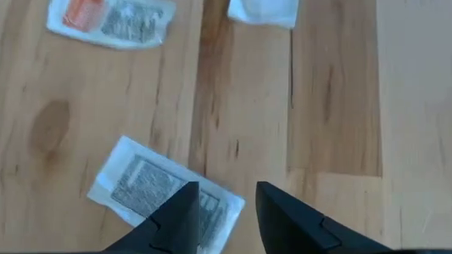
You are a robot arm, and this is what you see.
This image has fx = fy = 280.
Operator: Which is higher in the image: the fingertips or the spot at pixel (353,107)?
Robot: The spot at pixel (353,107)
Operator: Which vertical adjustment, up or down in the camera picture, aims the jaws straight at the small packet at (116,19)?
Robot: Up
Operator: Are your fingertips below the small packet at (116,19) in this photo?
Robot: Yes
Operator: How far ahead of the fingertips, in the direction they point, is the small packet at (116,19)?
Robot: About 2.1 in
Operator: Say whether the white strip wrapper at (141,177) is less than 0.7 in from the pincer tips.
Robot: No
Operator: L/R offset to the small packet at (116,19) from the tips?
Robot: Left: 2.2 in
